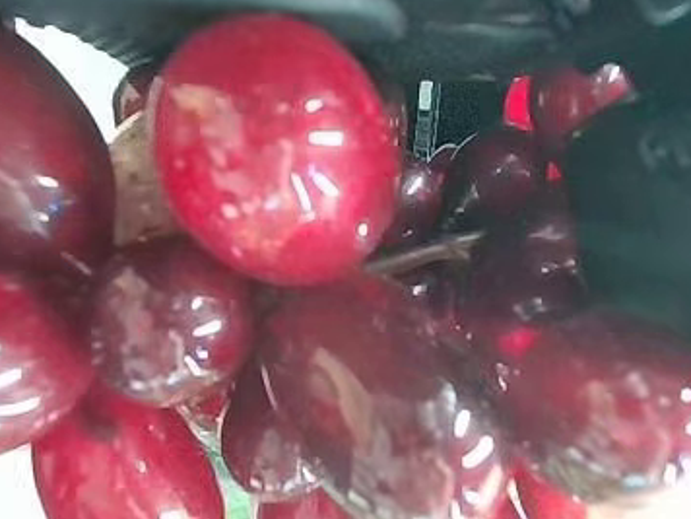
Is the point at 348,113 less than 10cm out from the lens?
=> Yes
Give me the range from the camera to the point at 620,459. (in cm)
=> 6.1
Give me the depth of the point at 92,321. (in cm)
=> 6.6
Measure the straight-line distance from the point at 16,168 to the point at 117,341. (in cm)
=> 2.2
